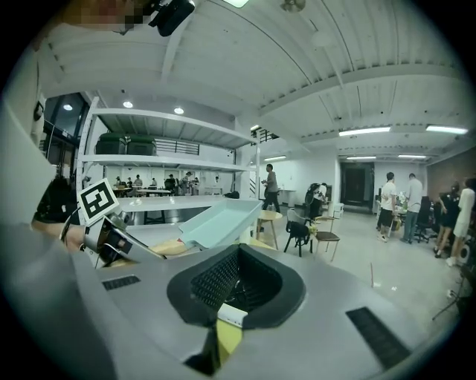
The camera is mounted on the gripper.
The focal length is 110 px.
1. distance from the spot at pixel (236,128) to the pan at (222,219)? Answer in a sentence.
The estimated distance from the pan at (222,219) to the spot at pixel (236,128) is 2.13 m.
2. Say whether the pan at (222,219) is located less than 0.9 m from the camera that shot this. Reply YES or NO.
YES.
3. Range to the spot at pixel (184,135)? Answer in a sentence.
From the lens, the spot at pixel (184,135) is about 1.33 m away.
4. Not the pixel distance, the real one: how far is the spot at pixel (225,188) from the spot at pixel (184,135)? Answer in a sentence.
The actual distance between the spot at pixel (225,188) and the spot at pixel (184,135) is close to 3.18 m.
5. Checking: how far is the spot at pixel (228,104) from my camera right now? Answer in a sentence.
The camera is separated from the spot at pixel (228,104) by 1.77 m.
